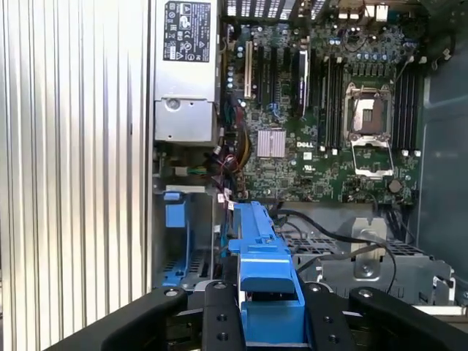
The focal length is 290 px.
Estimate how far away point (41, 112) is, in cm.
49.1
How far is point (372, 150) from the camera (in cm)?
47.3
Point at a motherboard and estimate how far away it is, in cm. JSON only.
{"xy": [329, 96], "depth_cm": 46.4}
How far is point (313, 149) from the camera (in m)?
0.471
